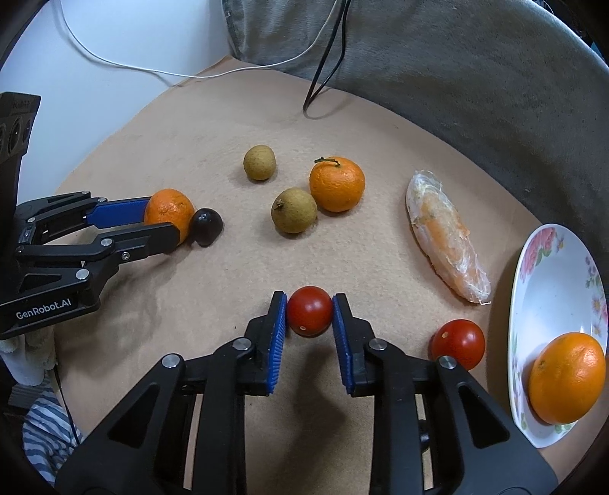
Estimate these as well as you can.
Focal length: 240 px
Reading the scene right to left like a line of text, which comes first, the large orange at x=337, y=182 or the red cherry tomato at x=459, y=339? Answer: The red cherry tomato
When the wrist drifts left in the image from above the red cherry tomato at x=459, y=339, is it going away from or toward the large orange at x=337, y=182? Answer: Toward
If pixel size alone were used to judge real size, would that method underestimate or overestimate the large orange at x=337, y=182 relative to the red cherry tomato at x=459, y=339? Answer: Underestimate
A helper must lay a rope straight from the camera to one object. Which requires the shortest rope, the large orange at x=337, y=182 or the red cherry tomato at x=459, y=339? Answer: The red cherry tomato
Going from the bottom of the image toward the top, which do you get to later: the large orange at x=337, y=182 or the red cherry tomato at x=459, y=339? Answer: The large orange
